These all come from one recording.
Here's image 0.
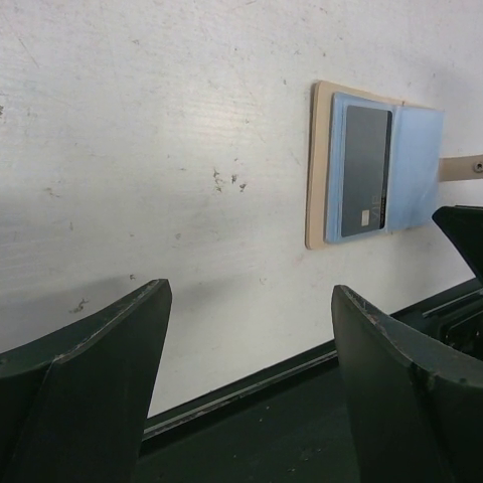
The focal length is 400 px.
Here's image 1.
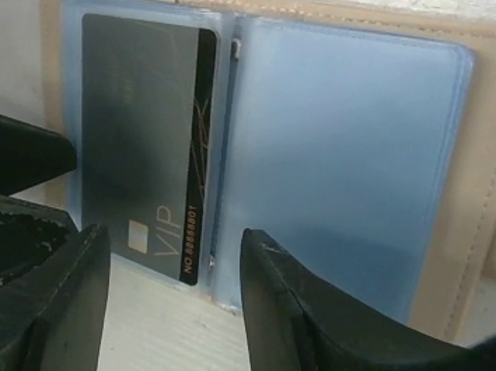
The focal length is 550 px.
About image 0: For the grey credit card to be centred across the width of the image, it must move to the left.
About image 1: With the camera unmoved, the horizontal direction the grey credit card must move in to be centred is right.
